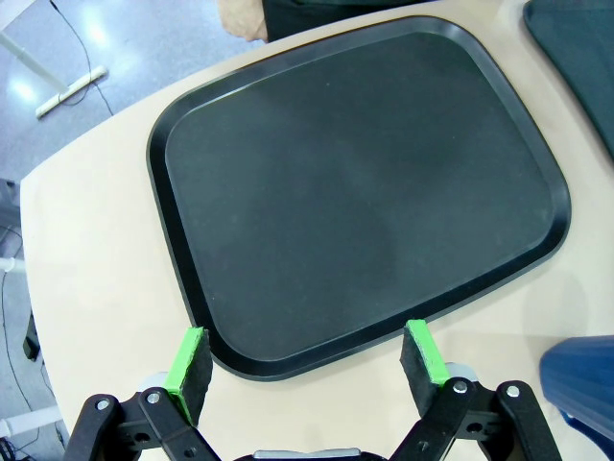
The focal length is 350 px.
Query: Ranking the spot at pixel (204, 75) and the spot at pixel (488, 249) by distance from the camera, which comes out farther?
Result: the spot at pixel (204, 75)
Query: please estimate depth for the spot at pixel (209, 44)
Result: 52.6 in
Query: how far away is the spot at pixel (503, 41) from the camera in this shot
Result: 11.6 in
Query: Estimate how far from the lens the spot at pixel (503, 151) is.
Result: 10.6 in
Query: What depth would a depth sensor at the camera report for the spot at pixel (552, 155)?
Result: 10.0 in
Query: Say how far the spot at pixel (503, 151) is from the spot at pixel (209, 44).
Result: 57.1 in
